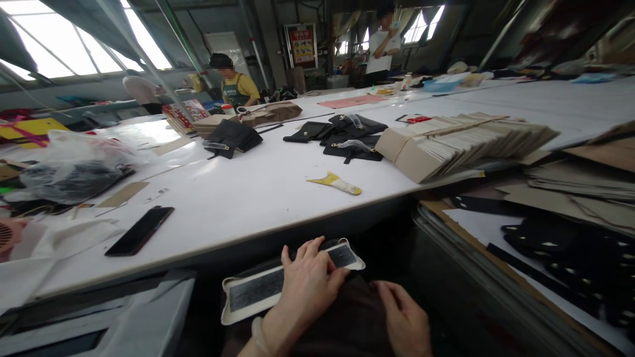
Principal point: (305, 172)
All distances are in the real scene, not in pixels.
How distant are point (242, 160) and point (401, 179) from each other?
630 mm

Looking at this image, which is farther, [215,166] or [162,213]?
[215,166]

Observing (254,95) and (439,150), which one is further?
(254,95)

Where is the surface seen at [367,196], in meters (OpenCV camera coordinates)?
(0.176, 0.090, 0.436)

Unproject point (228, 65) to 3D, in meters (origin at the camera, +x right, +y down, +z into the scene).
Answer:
(-0.767, -1.419, 1.542)

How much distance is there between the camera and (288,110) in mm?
1044

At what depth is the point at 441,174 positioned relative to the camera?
0.479 m

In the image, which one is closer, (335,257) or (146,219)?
(335,257)

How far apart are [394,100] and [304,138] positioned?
1.020m

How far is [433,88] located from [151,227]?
2135mm

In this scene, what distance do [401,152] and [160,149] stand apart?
118.2 centimetres

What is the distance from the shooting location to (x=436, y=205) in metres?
0.486

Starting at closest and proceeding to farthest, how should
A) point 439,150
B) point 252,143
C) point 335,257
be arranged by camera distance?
1. point 335,257
2. point 439,150
3. point 252,143

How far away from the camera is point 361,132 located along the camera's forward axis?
2.390 feet

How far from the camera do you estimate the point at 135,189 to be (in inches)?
22.92

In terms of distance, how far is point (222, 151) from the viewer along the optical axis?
700 millimetres

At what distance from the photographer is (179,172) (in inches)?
25.71

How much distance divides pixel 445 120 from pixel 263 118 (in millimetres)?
975

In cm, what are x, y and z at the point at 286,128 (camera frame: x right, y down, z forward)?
(-11.4, -35.3, 93.0)

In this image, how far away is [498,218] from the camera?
0.441 meters

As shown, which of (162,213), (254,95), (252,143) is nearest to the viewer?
(162,213)

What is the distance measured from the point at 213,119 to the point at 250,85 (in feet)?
4.063

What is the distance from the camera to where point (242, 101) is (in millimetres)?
1718
